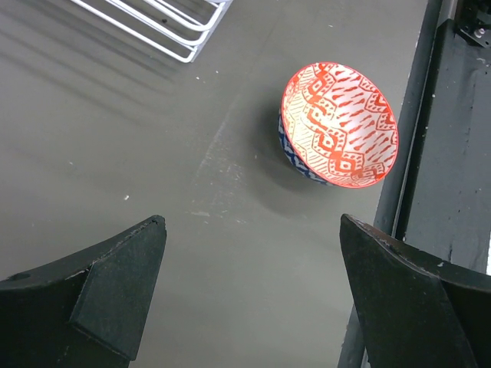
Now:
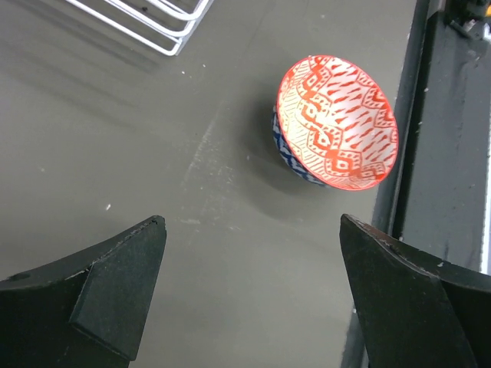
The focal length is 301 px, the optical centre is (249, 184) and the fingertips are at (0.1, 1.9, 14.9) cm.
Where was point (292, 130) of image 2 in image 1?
[298, 132]
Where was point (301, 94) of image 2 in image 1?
[307, 98]
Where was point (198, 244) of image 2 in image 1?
[206, 235]
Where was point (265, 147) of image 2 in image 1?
[273, 148]
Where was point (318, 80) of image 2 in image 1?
[323, 86]
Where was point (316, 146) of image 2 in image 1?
[321, 147]
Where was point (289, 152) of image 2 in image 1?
[292, 151]
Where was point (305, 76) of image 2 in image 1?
[310, 81]
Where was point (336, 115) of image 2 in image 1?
[340, 118]
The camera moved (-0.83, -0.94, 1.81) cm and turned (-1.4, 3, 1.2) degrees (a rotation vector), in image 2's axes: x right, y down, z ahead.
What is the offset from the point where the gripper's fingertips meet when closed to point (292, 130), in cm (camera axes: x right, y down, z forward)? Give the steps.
Same point in image 1: (298, 132)
Lens distortion: small
With the camera's turn undone = (298, 132) rotated by (1.4, -3, -1.2) degrees = (281, 124)
Parallax in x = 281 − 292 = -11 px
Pixels from centre = 281 − 249 = 32 px
Depth = (focal length × move right − pixels from centre × move ahead) ÷ parallax = (301 × (-0.83) − 32 × 1.81) ÷ (-11) = (-249.83 − 57.92) ÷ (-11) = -307.75 ÷ (-11) = 28.0 cm
Right of the camera = (x − centre x) × depth ÷ focal length = (292 − 249) × 28.0 ÷ 301 = 4.0 cm
Down from the camera = (y − centre y) × depth ÷ focal length = (130 − 184) × 28.0 ÷ 301 = -5.0 cm
Offset = (right, down, depth) − fingertips = (4.0, -5.0, 28.0) − (0.1, 1.9, 14.9) = (3.9, -6.9, 13.1) cm
Between the fingers? no
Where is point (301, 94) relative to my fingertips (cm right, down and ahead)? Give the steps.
Same point in image 1: (307, 98)
Lens distortion: small
With the camera's turn undone = (307, 98) rotated by (1.4, -3, -1.2) degrees = (289, 90)
Parallax in x = 289 − 301 = -12 px
Pixels from centre = 289 − 249 = 40 px
Depth = (focal length × move right − pixels from centre × move ahead) ÷ parallax = (301 × (-0.83) − 40 × 1.81) ÷ (-12) = (-249.83 − 72.4) ÷ (-12) = -322.23 ÷ (-12) = 26.9 cm
Right of the camera = (x − centre x) × depth ÷ focal length = (301 − 249) × 26.9 ÷ 301 = 4.6 cm
Down from the camera = (y − centre y) × depth ÷ focal length = (94 − 184) × 26.9 ÷ 301 = -8.0 cm
Offset = (right, down, depth) − fingertips = (4.6, -8.0, 26.9) − (0.1, 1.9, 14.9) = (4.5, -9.9, 12.0) cm
Between the fingers? no
